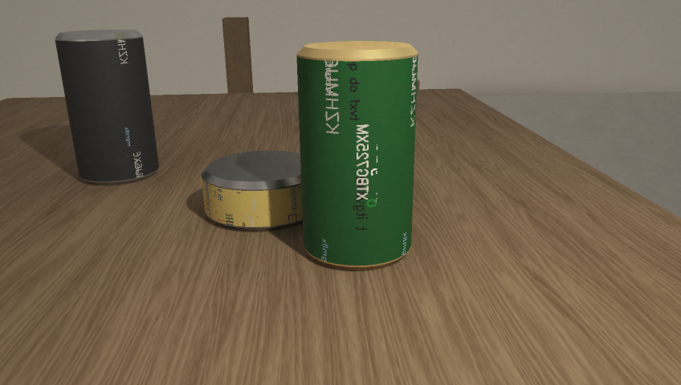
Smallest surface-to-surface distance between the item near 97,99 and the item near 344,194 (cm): 19.1
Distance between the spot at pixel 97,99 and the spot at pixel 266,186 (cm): 17.7
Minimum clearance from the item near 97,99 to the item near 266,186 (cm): 9.0
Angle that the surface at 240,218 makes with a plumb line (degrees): 0
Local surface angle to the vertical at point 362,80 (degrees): 0
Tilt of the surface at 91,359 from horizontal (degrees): 0
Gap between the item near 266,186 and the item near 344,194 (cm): 1.8
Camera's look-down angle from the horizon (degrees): 20
